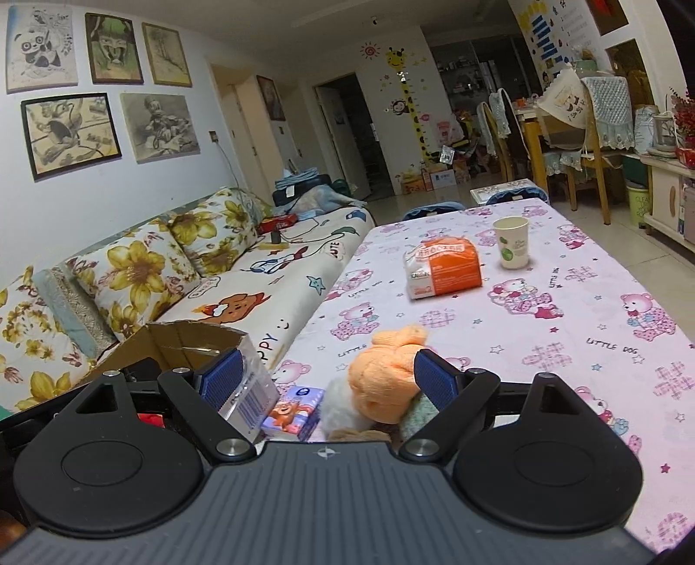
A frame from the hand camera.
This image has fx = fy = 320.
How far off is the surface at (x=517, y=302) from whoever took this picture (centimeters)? 36.6 centimeters
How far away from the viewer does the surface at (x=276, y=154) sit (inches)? 107.0 inches
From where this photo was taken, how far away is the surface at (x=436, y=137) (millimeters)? 3378 millimeters
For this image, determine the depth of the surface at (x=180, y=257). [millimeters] 1199 millimeters
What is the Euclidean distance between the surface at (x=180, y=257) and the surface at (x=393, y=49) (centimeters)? 343.3 centimeters
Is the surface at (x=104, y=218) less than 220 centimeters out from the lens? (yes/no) yes
